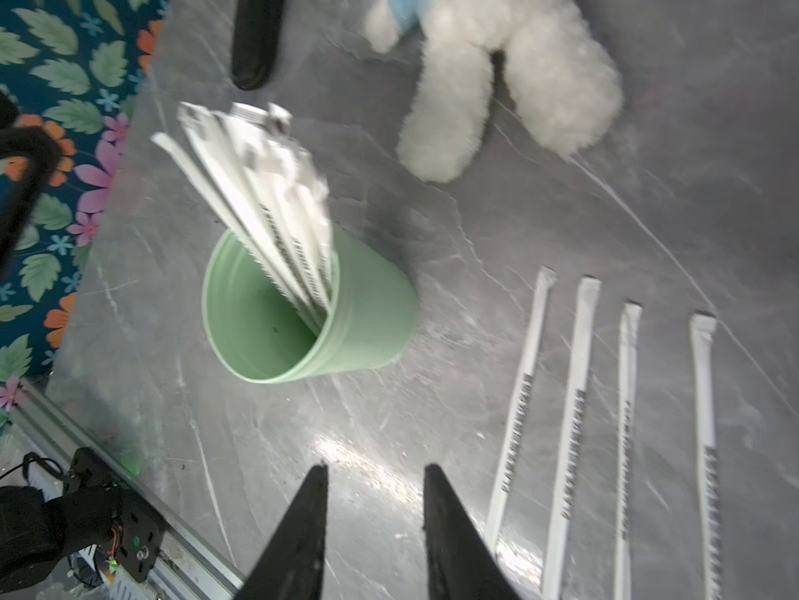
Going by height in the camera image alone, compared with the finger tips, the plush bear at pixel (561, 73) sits higher.
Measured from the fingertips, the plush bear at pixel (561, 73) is 28.8 centimetres away.
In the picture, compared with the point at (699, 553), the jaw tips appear higher.
